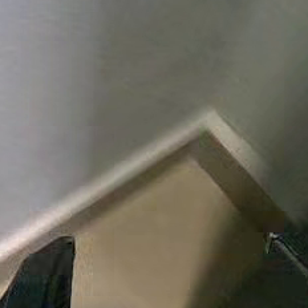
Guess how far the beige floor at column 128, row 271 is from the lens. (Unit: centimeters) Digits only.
81.3
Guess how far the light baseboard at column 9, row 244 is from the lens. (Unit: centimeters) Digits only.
72.8
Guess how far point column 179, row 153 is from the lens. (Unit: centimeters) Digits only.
87.8
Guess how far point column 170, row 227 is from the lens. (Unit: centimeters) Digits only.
85.1
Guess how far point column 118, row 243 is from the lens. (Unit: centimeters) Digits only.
82.6
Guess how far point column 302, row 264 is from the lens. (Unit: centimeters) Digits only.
9.4
